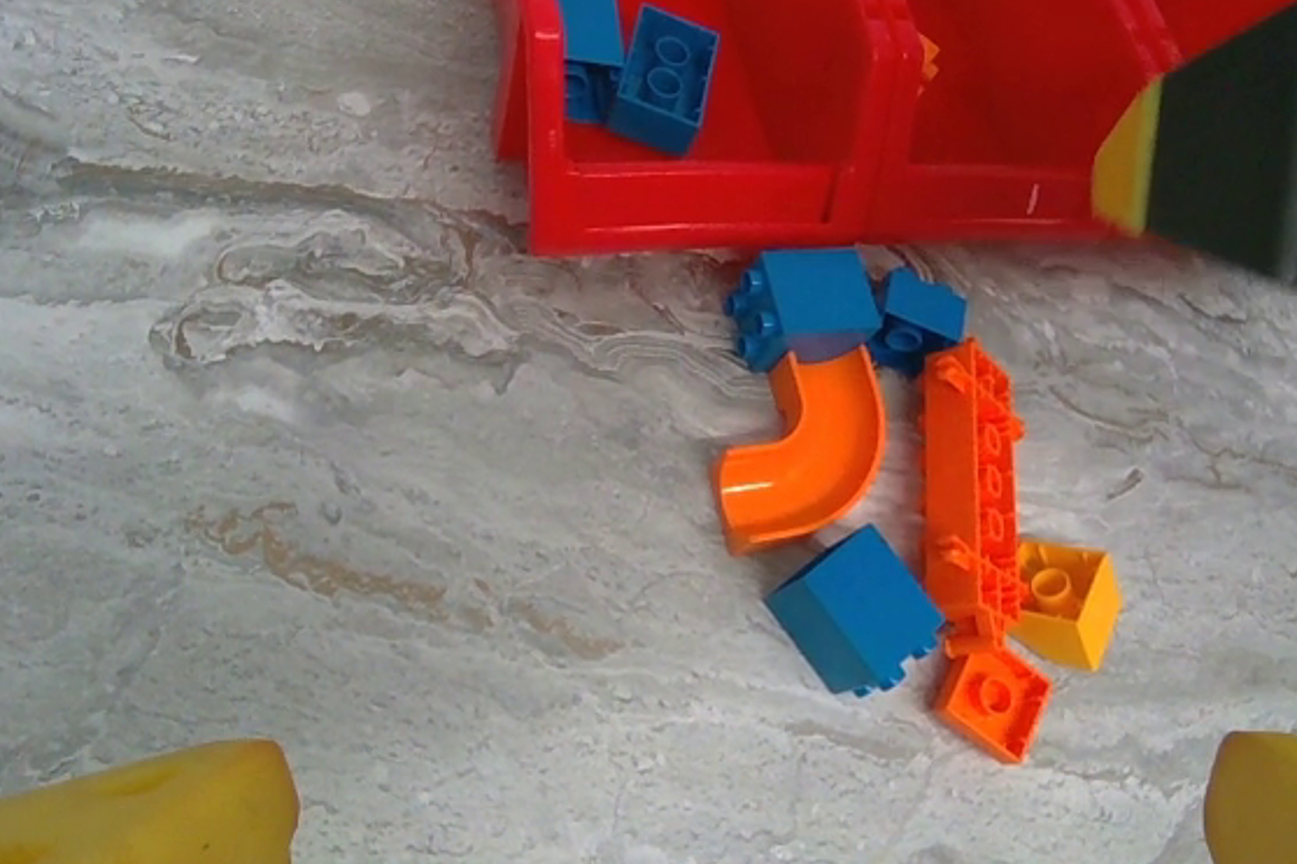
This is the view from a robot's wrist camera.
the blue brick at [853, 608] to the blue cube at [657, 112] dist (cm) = 19
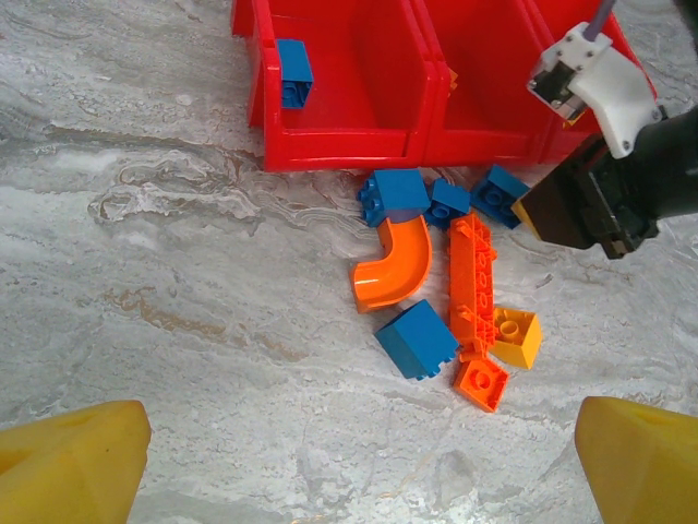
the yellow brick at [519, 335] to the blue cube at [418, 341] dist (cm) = 8
